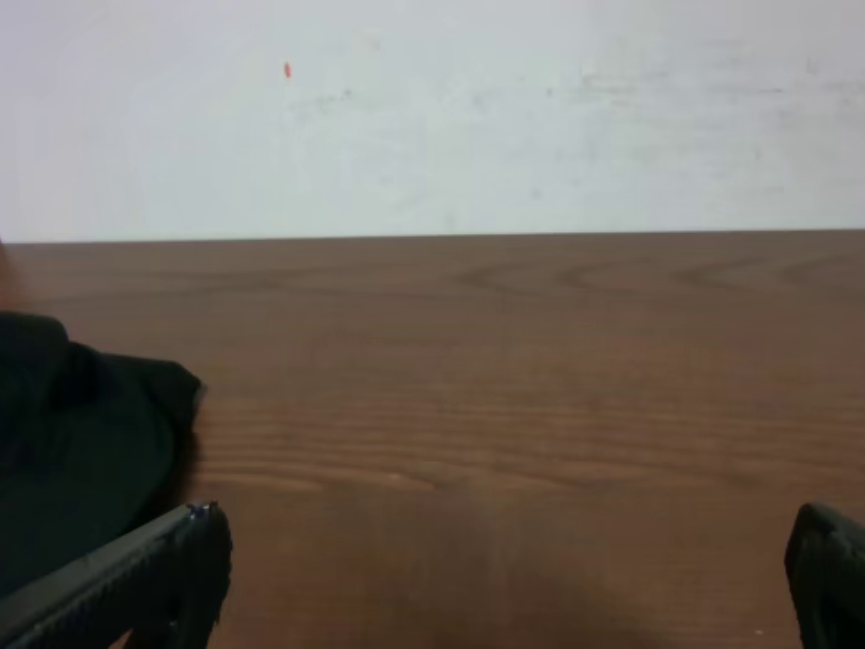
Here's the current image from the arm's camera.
Q: What's the fingertip-to-target distance if the target is the dark garment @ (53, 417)?
A: 31.9 cm
